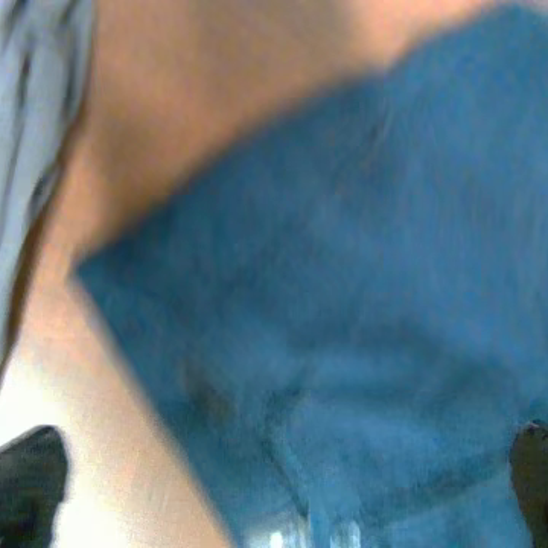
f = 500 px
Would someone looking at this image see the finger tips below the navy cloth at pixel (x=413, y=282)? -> yes
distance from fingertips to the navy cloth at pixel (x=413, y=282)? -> 22.7 cm
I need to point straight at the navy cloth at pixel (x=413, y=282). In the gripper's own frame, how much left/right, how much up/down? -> right: 7.7 cm / down: 6.7 cm
